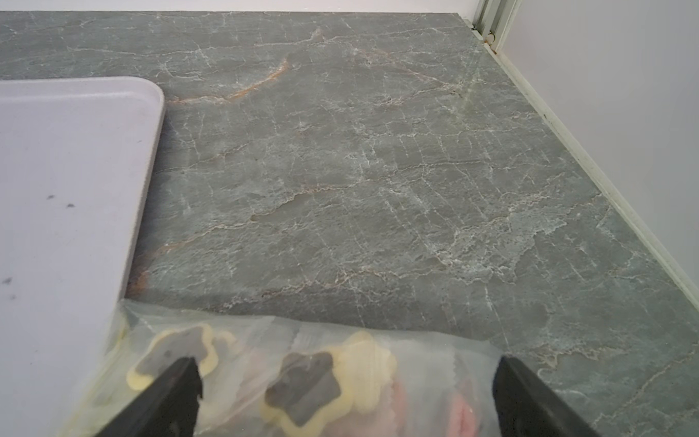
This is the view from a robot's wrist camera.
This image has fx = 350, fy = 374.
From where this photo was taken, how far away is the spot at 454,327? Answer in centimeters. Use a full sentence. In camera coordinates, the spot at 454,327 has a depth of 18.2 centimeters.
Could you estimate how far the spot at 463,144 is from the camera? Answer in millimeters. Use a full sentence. The spot at 463,144 appears at a camera distance of 265 millimeters.
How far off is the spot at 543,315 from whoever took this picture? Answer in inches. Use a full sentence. From where the picture was taken, the spot at 543,315 is about 7.5 inches away.
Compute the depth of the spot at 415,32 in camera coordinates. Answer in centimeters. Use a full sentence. Along the camera's viewing axis, the spot at 415,32 is 37.0 centimeters out.
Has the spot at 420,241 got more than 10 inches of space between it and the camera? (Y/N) N
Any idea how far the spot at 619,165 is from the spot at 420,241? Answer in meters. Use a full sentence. The spot at 420,241 lies at a distance from the spot at 619,165 of about 0.197 meters.
